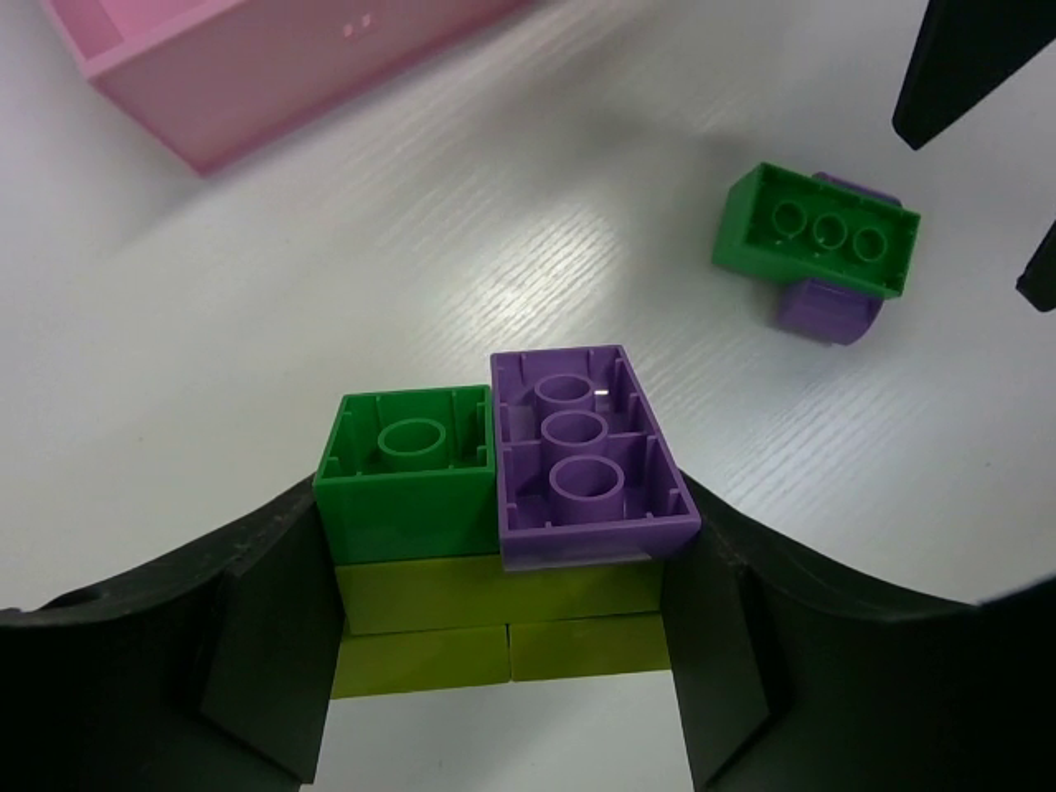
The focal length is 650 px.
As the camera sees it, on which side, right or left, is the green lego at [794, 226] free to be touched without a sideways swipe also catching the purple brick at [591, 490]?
Right.
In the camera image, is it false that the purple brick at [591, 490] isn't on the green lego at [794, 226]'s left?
Yes.
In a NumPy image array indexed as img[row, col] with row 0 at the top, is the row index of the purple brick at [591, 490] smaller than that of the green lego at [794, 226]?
No.
